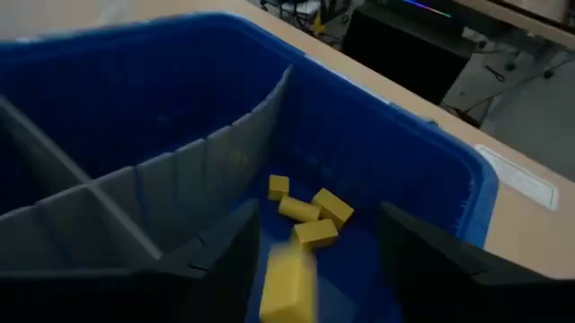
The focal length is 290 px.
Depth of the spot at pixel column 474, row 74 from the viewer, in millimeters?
Its depth is about 1988 millimeters.
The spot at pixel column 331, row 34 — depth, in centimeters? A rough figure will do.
Its depth is about 216 centimeters.
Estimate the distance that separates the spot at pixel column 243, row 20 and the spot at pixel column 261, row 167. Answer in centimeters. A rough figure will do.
Straight line: 22 centimeters.
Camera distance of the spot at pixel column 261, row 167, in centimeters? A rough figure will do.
It's roughly 46 centimeters from the lens.
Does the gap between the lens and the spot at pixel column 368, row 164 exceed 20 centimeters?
yes
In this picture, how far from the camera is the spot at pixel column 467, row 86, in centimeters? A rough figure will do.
I'd say 203 centimeters.
